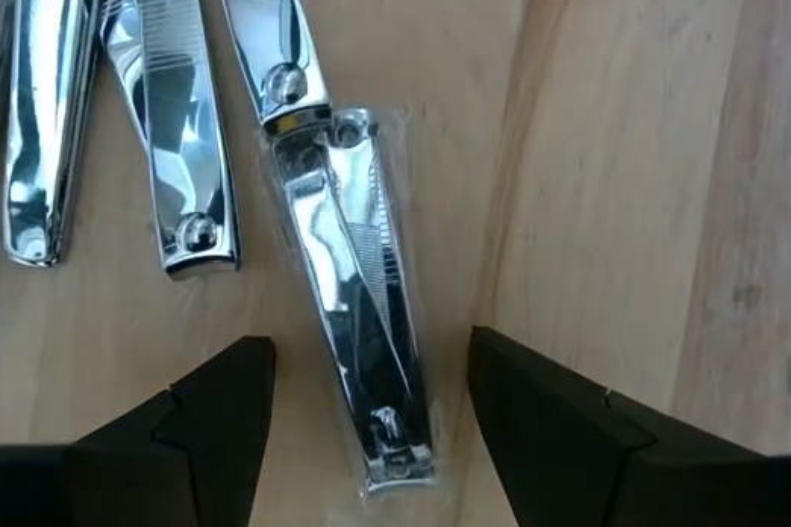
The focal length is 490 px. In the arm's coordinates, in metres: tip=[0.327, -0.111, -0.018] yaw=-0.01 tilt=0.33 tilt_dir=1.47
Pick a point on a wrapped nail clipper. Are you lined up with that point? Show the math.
Wrapped nail clipper: at (350, 299)
Going straight down, the gripper lands at: (369, 345)
Offset right in the picture ≈ -0.005 m
Offset up in the picture ≈ 0.012 m
Picture right, in the arm's axes = (cos(yaw), sin(yaw)) = (cos(-0.01), sin(-0.01)) = (1.000, -0.010)
Picture up, in the arm's axes = (-sin(yaw), cos(yaw)) = (0.010, 1.000)
Move = offset right × picture right + offset up × picture up = -0.005 × (1.000, -0.010) + 0.012 × (0.010, 1.000) = (-0.005, 0.012) m
New position = tip + move = (0.327, -0.111) + (-0.005, 0.012) = (0.322, -0.099) m
Length of the move = √((-0.005)² + 0.012²) = 0.013 m
Lined up (within 0.02 m)? 0.013 < 0.02, so yes
